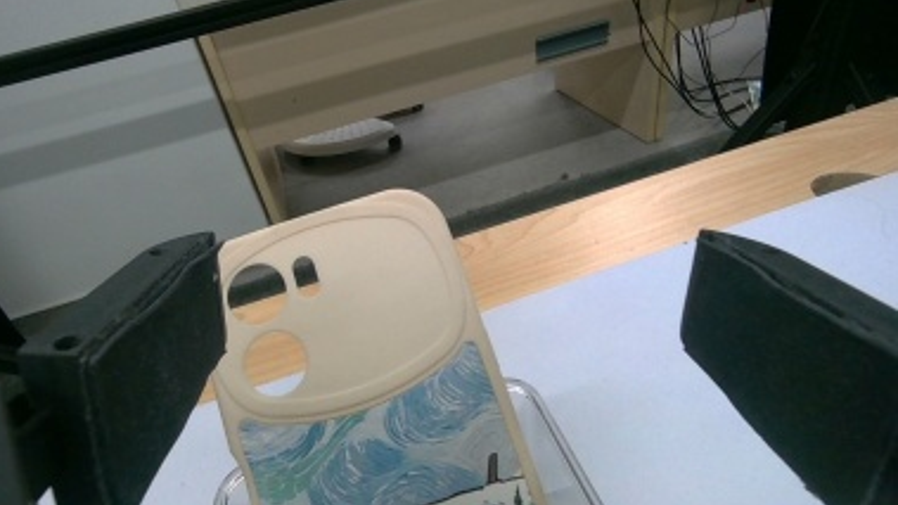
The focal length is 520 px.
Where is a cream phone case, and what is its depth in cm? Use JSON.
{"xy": [389, 430], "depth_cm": 15.0}
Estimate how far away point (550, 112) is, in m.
1.911
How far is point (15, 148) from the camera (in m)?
1.137
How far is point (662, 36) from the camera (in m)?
1.435
